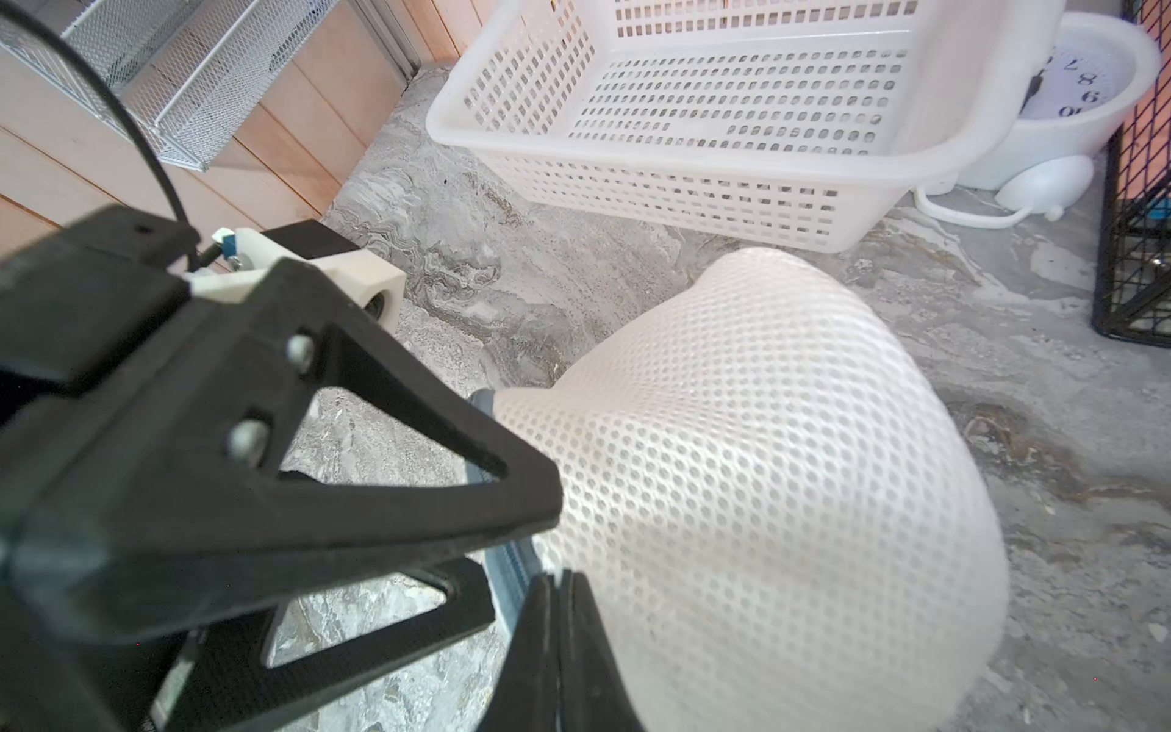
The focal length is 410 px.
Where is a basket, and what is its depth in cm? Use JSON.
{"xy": [758, 120], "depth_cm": 33.3}
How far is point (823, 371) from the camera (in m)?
0.11
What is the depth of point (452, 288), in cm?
40.0
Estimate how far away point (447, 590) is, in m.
0.12
